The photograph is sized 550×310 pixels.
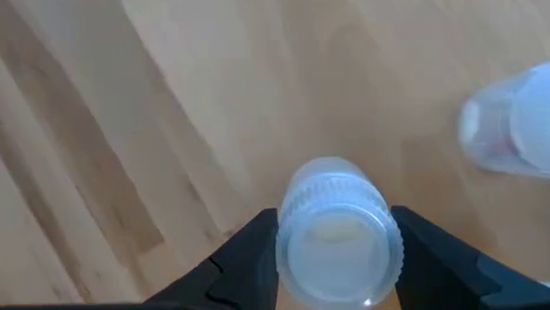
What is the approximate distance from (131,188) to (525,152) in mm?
295

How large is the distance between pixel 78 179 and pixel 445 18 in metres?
0.304

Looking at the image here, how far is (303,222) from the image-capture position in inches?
3.32

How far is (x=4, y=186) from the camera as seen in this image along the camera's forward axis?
336 millimetres

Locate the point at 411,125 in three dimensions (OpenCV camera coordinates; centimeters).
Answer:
(5.4, -1.2, 14.8)

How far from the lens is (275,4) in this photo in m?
0.154

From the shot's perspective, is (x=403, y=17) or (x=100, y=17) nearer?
(x=403, y=17)

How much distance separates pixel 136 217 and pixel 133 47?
141 mm

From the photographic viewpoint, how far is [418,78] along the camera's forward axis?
0.483 ft

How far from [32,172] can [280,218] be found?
1.043 ft

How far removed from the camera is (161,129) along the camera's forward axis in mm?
321

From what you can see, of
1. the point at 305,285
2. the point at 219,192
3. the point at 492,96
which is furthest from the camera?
the point at 219,192

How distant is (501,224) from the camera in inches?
5.65

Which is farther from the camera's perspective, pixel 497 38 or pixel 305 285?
pixel 497 38

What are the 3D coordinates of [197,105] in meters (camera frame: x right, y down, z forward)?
(-0.031, -0.020, 0.159)

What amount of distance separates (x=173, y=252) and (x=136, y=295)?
0.159 ft

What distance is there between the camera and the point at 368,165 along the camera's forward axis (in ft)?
0.492

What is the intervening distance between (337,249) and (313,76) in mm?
86

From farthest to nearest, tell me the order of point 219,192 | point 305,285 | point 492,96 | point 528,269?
point 219,192
point 528,269
point 492,96
point 305,285

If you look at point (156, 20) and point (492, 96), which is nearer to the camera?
point (492, 96)

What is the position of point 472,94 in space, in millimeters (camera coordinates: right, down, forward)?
(77, -24, 144)

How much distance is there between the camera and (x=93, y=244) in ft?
1.073

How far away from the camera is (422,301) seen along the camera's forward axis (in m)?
0.077
